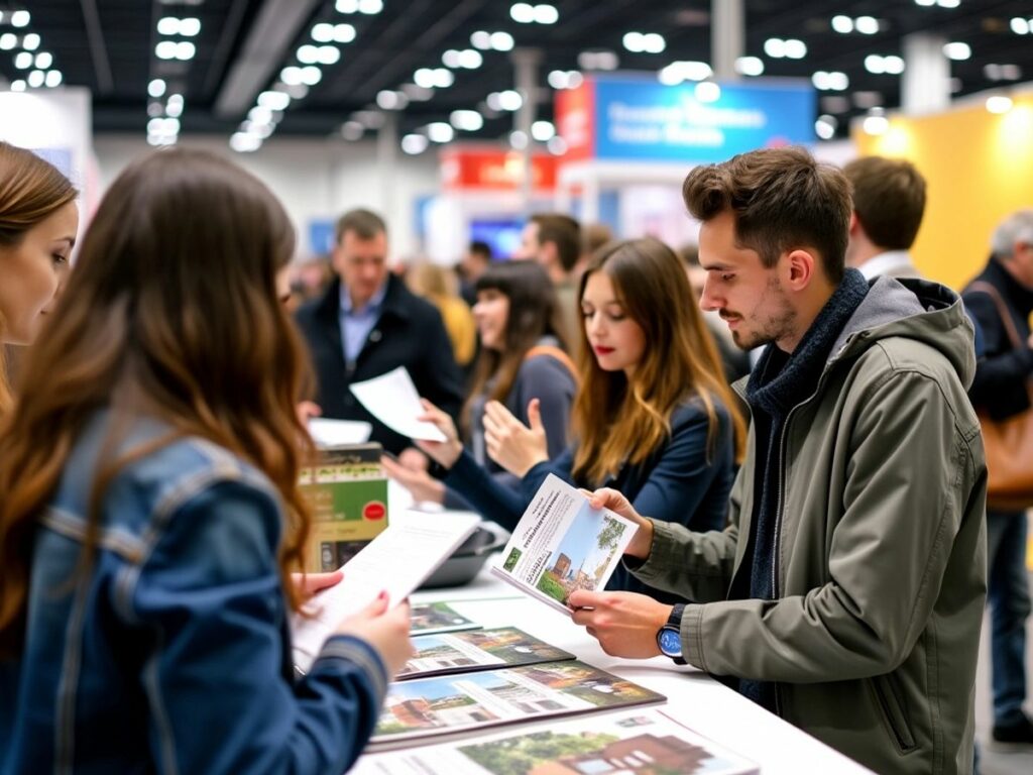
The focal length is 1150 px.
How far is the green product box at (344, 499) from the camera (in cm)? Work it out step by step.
Edge pixels: (339, 446), (339, 568)
Real size ≈ 25.2 cm
Size in pixels = 568 − 446 = 122 px
Depth = focal length × real size / size in pixels = 1150 × 25.2 / 122 = 237.5 cm
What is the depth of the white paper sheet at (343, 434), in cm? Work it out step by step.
Edge pixels: (308, 430), (372, 430)
Real size ≈ 21.2 cm
Size in pixels = 372 − 308 = 64 px
Depth = focal length × real size / size in pixels = 1150 × 21.2 / 64 = 380.9 cm
